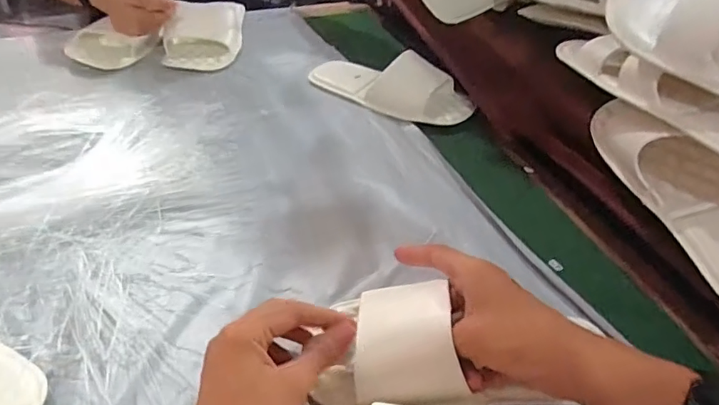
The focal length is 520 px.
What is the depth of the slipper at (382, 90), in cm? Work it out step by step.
Edge pixels: (321, 64), (470, 117)
Actual size across the view: about 20.9 cm
Size in pixels = sqrt((470 - 321)^2 + (117 - 64)^2) = 158 px
Depth = focal length * actual size / size in pixels = 520 * 20.9 / 158 = 68.8 cm
